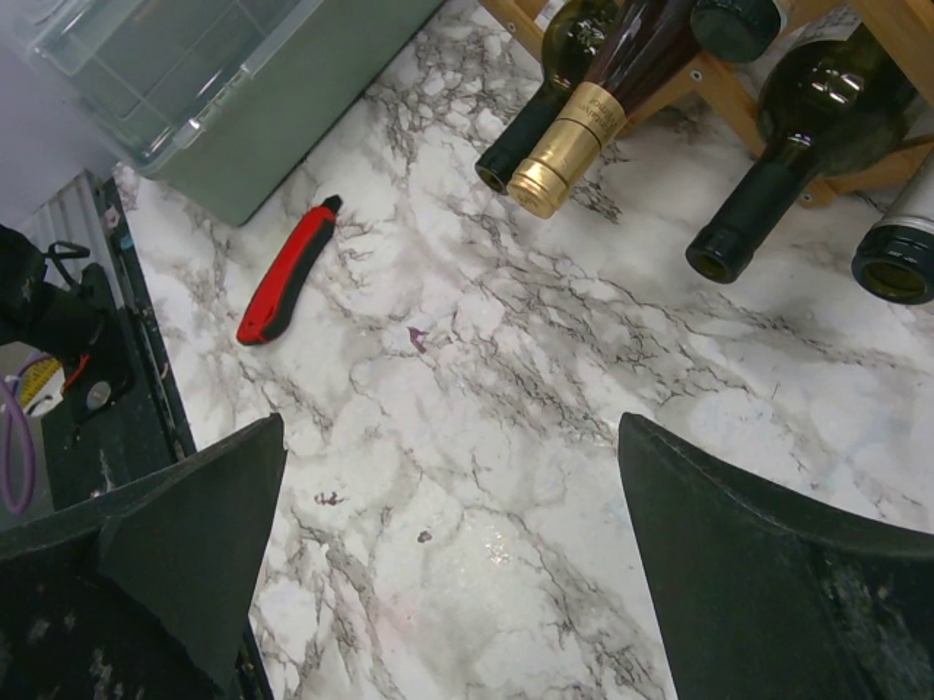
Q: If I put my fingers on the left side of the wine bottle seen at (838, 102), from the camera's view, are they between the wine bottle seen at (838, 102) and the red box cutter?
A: yes
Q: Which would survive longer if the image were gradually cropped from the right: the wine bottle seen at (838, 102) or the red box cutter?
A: the red box cutter
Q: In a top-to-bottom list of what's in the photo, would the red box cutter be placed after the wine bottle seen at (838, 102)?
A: yes
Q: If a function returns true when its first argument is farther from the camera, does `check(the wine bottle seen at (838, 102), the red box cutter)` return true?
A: no
